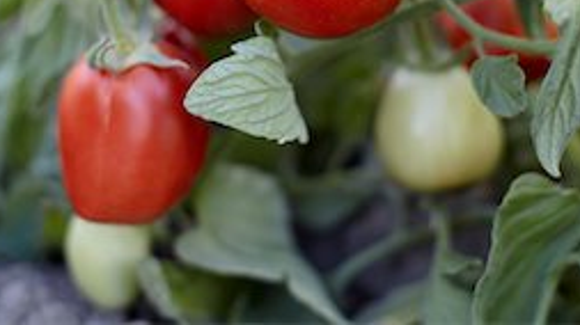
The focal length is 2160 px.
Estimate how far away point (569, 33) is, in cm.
59.6
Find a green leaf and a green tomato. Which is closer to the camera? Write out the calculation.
Green leaf: at (574, 60), depth ≈ 59.4 cm
Green tomato: at (436, 131), depth ≈ 72.4 cm
Compare the depths: 59.4 < 72.4
Closer: green leaf
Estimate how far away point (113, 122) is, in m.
0.66
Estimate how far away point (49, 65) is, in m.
0.75
